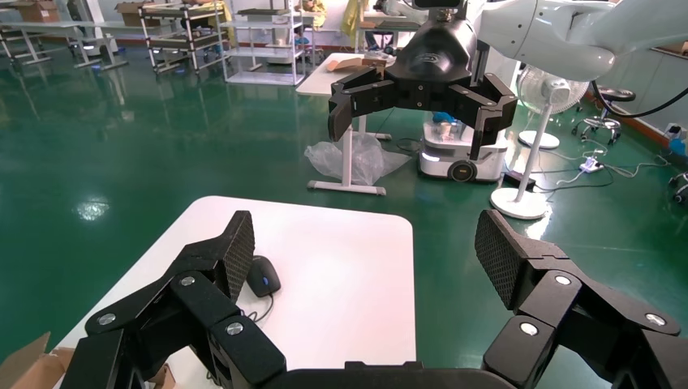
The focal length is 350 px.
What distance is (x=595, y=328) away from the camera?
0.098 m

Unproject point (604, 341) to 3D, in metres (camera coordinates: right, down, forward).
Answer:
(0.072, 0.040, 0.097)

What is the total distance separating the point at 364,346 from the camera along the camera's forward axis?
1.848 feet

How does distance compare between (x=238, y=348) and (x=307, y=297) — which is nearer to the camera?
(x=238, y=348)

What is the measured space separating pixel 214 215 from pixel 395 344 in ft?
1.648

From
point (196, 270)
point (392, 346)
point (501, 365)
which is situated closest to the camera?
point (501, 365)

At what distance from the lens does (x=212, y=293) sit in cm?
9.9

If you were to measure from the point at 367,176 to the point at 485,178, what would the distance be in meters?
0.692

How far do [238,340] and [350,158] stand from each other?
1.779m

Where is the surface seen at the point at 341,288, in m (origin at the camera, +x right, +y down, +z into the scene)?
(-0.006, 0.169, 0.662)

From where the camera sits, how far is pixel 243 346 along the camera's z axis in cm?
8.1

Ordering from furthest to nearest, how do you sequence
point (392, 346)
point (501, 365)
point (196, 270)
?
point (392, 346) → point (196, 270) → point (501, 365)

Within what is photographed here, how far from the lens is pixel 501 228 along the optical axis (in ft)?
0.441

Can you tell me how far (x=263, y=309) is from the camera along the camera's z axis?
613mm

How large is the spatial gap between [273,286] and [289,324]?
0.077 metres

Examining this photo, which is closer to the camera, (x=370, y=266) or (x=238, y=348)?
(x=238, y=348)

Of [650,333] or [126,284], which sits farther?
[126,284]

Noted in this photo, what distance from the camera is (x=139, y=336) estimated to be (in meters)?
0.095

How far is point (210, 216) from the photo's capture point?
2.685 ft

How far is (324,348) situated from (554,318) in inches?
20.45

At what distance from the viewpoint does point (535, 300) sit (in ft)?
0.313

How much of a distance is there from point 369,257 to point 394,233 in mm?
100

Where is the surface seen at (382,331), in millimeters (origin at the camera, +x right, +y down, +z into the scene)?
(63, 222, 587)
